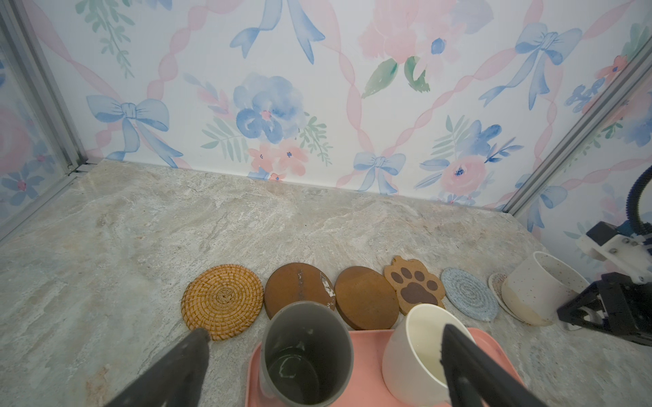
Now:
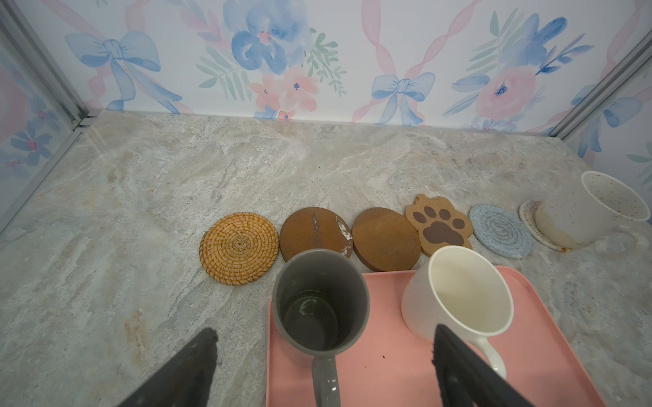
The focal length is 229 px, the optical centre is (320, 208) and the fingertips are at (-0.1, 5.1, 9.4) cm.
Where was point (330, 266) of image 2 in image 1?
[316, 320]
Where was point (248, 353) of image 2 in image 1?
out of view
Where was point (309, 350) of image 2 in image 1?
[295, 403]
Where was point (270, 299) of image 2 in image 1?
[252, 356]
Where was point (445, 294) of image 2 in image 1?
[423, 354]
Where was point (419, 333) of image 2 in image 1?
[399, 397]
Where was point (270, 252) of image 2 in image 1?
[254, 306]
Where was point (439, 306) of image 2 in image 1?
[418, 364]
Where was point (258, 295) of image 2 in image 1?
[239, 352]
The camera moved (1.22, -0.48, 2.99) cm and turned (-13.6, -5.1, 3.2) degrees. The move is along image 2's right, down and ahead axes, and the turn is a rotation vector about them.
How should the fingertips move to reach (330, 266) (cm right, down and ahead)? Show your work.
Same point in image 1: (316, 320)
Lens distortion: small
Without the rotation = (316, 320) rotated by (13.6, 5.1, -3.2) degrees = (340, 258)
Parallax in x = 340 − 330 = 10 px
Pixels from centre = 340 − 320 = 20 px
Depth = (focal length × move right − pixels from centre × move ahead) / parallax = (229 × 1.22 − 20 × 2.99) / 10 = (279.38 − 59.8) / 10 = 219.58 / 10 = 22.0 cm
Right of the camera ≈ 1.0 cm
Down from the camera ≈ 5.2 cm
Offset = (right, down, depth) − fingertips = (1.0, 5.2, 22.0) − (-0.1, 5.1, 9.4) = (1.1, 0.1, 12.6) cm
If I closed now, would that point be between the fingertips? no
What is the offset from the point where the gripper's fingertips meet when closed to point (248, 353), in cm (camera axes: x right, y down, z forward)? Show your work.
Same point in image 1: out of view, so can't triangulate
Depth by eye ≈ 25.8 cm
Right of the camera ≈ -8.2 cm
Down from the camera ≈ 15.3 cm
Offset = (right, down, depth) − fingertips = (-8.2, 15.3, 25.8) − (-0.1, 5.1, 9.4) = (-8.1, 10.2, 16.4) cm
If I closed now, would that point be between the fingertips? no
